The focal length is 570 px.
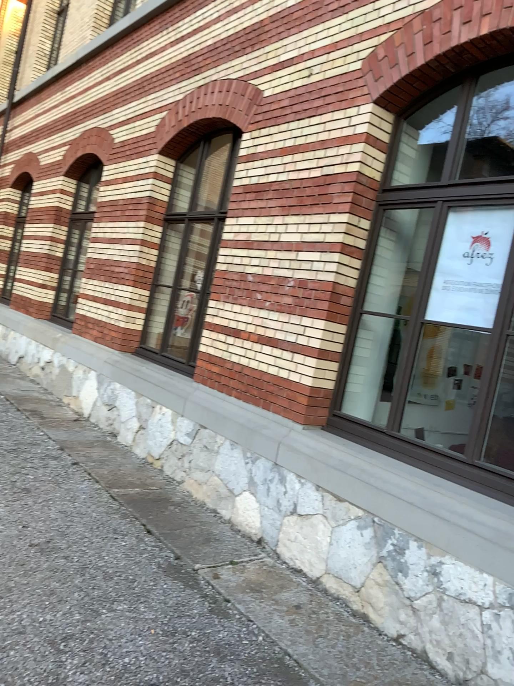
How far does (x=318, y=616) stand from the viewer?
125 inches

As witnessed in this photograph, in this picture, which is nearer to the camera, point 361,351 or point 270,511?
point 270,511

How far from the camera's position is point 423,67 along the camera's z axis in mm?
3709

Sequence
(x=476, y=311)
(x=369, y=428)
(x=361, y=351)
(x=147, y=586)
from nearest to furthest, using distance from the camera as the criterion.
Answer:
(x=147, y=586) < (x=476, y=311) < (x=369, y=428) < (x=361, y=351)

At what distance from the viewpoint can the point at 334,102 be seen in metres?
4.26

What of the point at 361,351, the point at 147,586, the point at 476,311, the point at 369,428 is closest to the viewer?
the point at 147,586

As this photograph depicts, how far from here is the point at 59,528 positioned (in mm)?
3742

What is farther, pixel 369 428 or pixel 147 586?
pixel 369 428

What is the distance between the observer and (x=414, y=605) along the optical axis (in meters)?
3.04

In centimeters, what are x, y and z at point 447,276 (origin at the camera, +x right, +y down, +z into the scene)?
(124, -38, 367)

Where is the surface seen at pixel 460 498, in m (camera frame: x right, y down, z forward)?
(1.09, 0.87, 3.03)

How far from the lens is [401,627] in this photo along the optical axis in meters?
3.09

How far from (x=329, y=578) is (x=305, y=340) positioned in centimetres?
162

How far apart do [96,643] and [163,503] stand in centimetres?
187

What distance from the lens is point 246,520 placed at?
4203 mm

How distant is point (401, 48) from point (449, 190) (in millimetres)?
1056

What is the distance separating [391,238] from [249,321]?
51.4 inches

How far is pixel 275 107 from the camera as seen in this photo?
483 centimetres

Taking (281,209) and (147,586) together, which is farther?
(281,209)

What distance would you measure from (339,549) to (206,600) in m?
0.87

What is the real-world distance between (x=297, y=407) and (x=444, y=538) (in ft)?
4.83

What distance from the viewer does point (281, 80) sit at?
4.81 metres

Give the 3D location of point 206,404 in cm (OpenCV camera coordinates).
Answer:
(-43, 60, 489)
